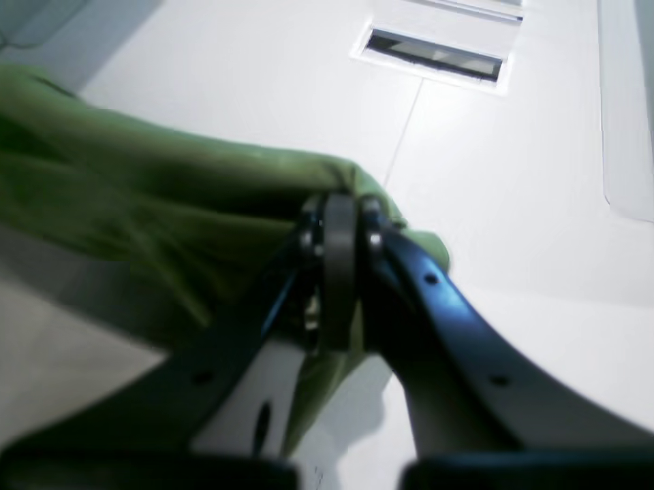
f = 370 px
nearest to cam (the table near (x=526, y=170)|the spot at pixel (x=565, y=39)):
The table near (x=526, y=170).
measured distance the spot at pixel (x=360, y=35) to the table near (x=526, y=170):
0.317 m.
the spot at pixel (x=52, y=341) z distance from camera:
0.388 m.
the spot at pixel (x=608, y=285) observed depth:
0.397 m.
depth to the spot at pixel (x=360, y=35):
0.562 m.
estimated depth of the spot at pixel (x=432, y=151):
0.475 m.
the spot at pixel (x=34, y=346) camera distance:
0.388 m.
